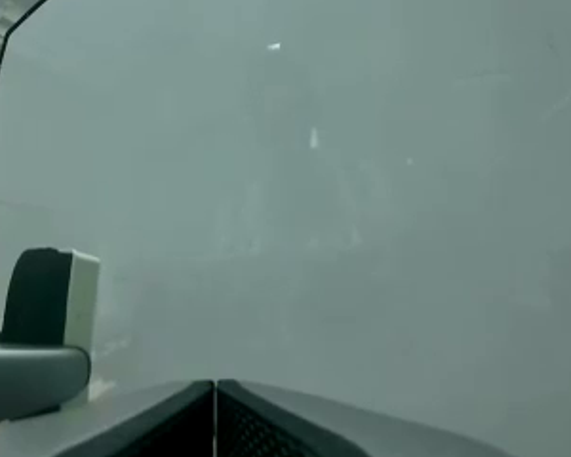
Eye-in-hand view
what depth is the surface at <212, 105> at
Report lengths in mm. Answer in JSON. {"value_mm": 239}
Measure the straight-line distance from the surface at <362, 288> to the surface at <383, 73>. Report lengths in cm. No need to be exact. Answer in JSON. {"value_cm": 16}
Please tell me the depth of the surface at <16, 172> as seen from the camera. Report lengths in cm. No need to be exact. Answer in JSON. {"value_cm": 30}
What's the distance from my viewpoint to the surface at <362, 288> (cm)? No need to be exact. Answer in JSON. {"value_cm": 20}
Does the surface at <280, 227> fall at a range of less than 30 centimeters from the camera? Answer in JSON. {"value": true}
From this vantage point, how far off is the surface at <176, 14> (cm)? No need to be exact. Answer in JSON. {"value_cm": 26}
